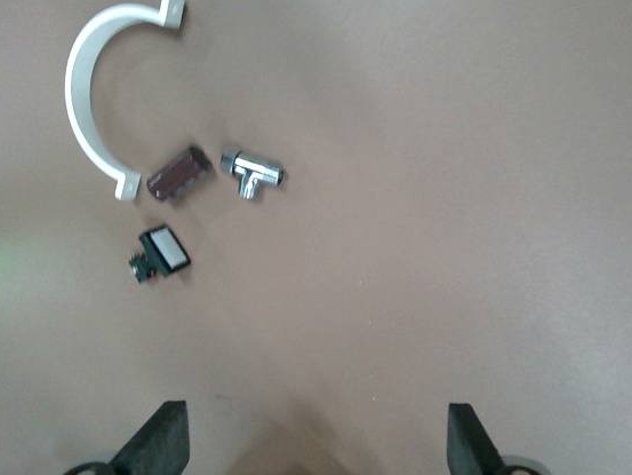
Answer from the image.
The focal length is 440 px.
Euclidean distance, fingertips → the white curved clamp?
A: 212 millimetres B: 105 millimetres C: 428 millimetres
C
